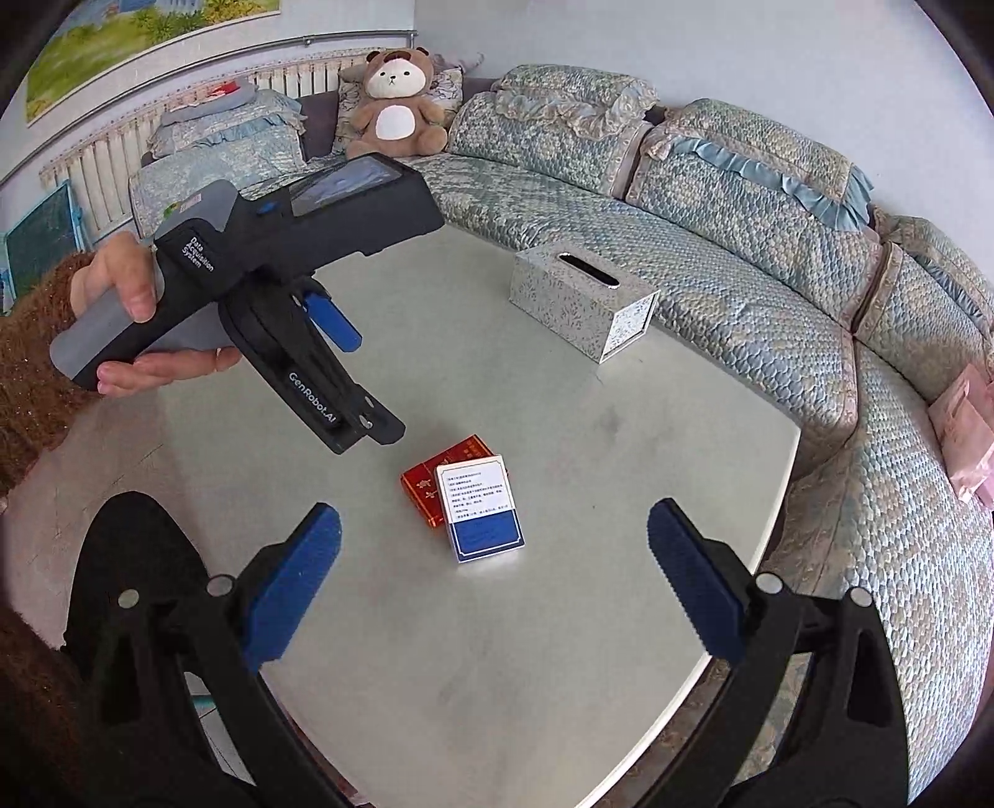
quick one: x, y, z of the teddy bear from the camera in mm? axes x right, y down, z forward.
(-474, -1330, 1419)
